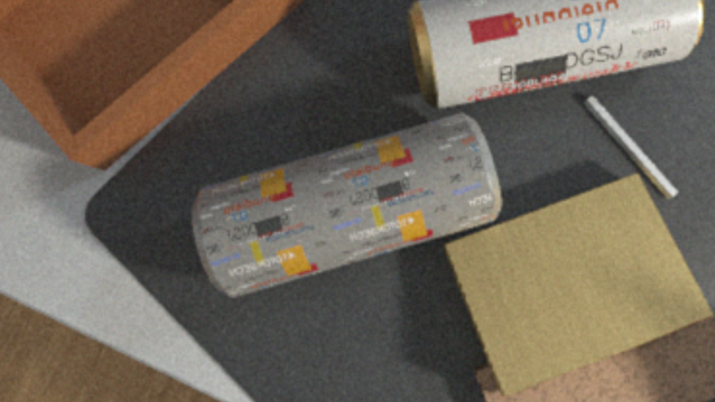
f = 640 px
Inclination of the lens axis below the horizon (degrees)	83
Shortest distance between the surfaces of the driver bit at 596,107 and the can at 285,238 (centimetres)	6.4
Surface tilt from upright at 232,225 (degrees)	85
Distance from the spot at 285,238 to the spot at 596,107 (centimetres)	17.2
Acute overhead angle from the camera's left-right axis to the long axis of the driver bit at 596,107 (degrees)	52
